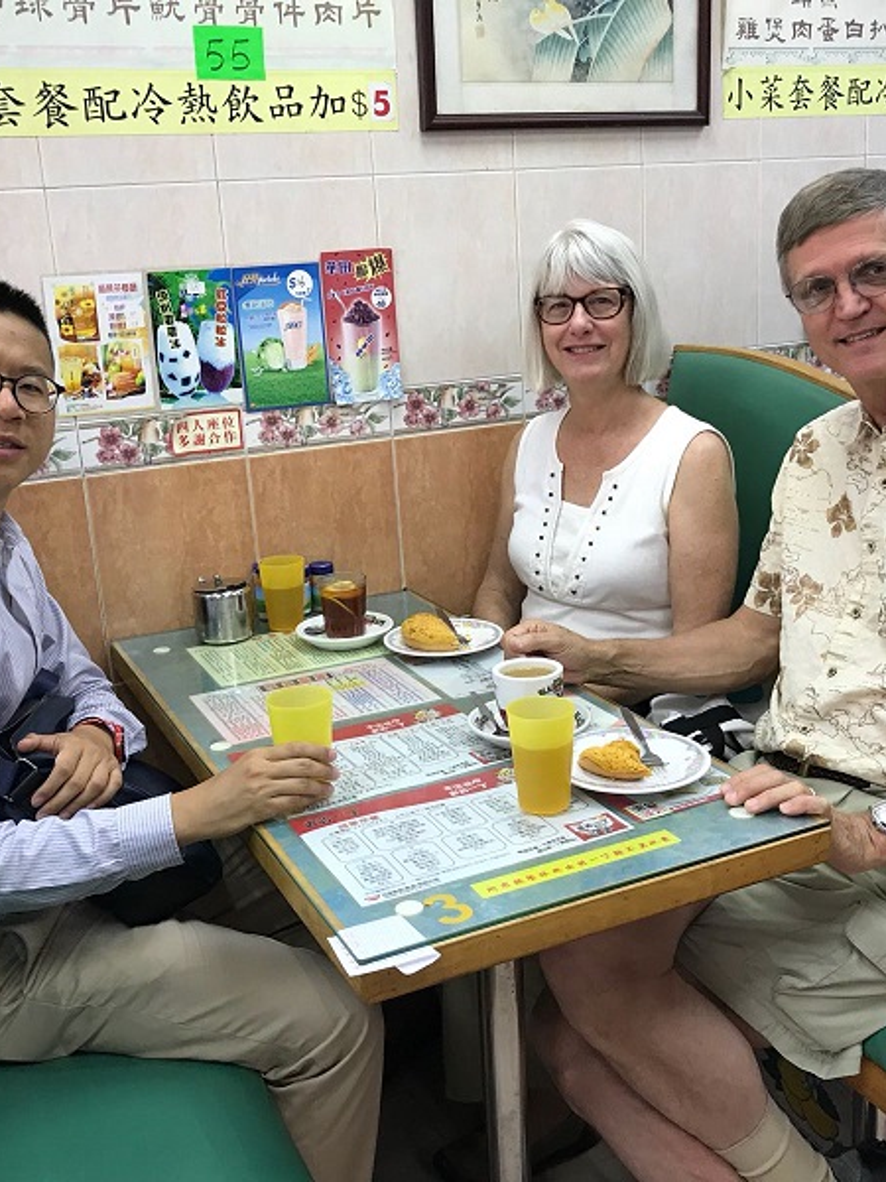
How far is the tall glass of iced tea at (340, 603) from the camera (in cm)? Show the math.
Edge pixels: (343, 576), (343, 638)
True size ≈ 10.0 cm
Size in pixels = 638 − 576 = 62 px
Focal length ≈ 1210 px
Depth = focal length × true size / size in pixels = 1210 × 10.0 / 62 = 195.2 cm
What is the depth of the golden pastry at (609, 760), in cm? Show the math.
Edge pixels: (577, 764), (648, 765)
True size ≈ 8.1 cm
Size in pixels = √((648 − 577)² + (765 − 764)²) = 71 px
Depth = focal length × true size / size in pixels = 1210 × 8.1 / 71 = 138.0 cm
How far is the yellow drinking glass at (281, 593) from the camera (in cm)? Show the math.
Edge pixels: (281, 554), (284, 633)
True size ≈ 13.4 cm
Size in pixels = √((284 − 281)² + (633 − 554)²) = 79 px
Depth = focal length × true size / size in pixels = 1210 × 13.4 / 79 = 205.2 cm
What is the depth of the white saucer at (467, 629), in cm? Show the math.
Edge pixels: (385, 646), (503, 630)
True size ≈ 19.1 cm
Size in pixels = √((503 − 385)² + (646 − 630)²) = 119 px
Depth = focal length × true size / size in pixels = 1210 × 19.1 / 119 = 194.2 cm
